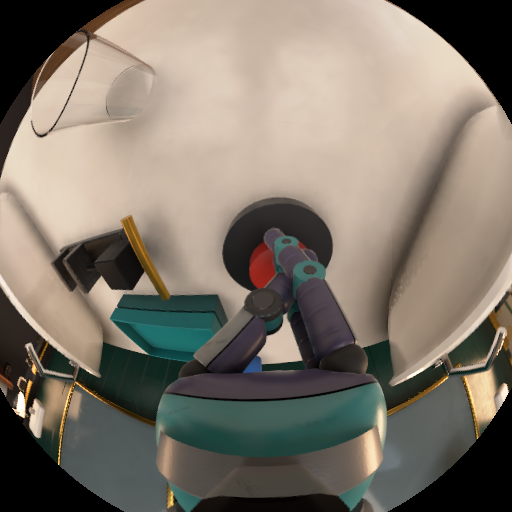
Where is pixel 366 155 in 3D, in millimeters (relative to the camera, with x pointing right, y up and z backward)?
(103, 94, -120)

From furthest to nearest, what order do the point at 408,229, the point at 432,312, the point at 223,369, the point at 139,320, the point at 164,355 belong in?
the point at 164,355 > the point at 139,320 > the point at 408,229 > the point at 432,312 > the point at 223,369

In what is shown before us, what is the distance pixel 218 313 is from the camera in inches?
8.44

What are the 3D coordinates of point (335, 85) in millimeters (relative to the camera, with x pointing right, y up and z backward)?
(67, 143, -84)

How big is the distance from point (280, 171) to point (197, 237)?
0.105 metres

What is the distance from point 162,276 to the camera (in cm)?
20.7

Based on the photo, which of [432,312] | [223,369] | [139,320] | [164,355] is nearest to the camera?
[223,369]

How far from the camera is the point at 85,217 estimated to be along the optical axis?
149mm

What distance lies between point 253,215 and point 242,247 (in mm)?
33

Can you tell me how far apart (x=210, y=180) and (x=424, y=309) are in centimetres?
25.4

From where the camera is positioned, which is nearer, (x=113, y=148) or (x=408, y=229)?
(x=113, y=148)

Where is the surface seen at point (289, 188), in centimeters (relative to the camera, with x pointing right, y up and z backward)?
(3.0, 6.0, -14.4)

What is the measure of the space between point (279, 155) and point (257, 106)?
4.7 centimetres

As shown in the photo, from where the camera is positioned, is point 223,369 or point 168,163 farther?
point 168,163

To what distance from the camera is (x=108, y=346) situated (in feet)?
2.650

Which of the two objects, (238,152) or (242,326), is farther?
(238,152)

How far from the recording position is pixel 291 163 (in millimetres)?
131

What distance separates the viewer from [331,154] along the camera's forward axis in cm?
12.3

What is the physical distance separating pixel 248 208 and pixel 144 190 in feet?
0.353

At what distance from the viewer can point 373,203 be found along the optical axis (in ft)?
0.485

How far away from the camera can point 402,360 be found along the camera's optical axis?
0.143 metres

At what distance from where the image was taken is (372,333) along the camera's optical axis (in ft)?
1.067

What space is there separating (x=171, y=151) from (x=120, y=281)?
135 mm
